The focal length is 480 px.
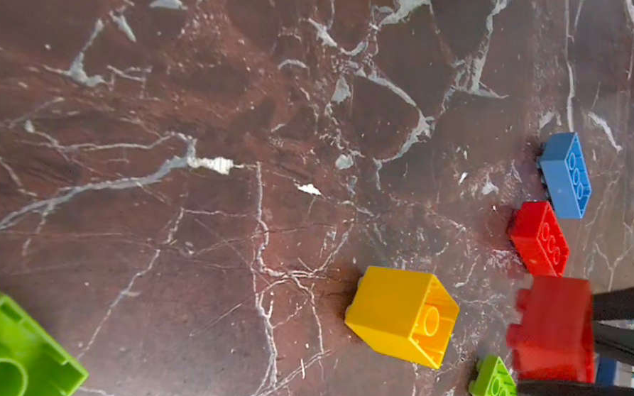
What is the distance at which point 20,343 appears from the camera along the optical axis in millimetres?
121

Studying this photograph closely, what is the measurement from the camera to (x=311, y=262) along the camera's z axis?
226mm

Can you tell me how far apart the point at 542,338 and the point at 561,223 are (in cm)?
32.6

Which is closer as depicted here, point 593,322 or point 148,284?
point 148,284

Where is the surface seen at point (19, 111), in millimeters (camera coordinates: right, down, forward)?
(-88, -24, 139)

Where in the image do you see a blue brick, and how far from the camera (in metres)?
(566,184), 0.411 metres

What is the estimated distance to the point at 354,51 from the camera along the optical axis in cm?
24.9

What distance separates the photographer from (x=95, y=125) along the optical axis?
155 millimetres

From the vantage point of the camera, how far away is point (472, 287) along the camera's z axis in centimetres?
34.2

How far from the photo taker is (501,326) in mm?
376

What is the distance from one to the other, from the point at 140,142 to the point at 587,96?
0.472m

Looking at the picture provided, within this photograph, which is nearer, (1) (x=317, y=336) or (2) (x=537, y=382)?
(2) (x=537, y=382)

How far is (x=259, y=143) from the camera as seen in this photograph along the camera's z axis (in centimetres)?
20.4

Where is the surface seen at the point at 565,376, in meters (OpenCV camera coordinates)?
(0.090, 0.061, 0.175)

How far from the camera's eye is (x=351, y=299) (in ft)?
0.810

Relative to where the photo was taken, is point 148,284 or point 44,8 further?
point 148,284

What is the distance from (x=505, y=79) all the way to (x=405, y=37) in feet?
0.415

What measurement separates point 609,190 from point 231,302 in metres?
0.523
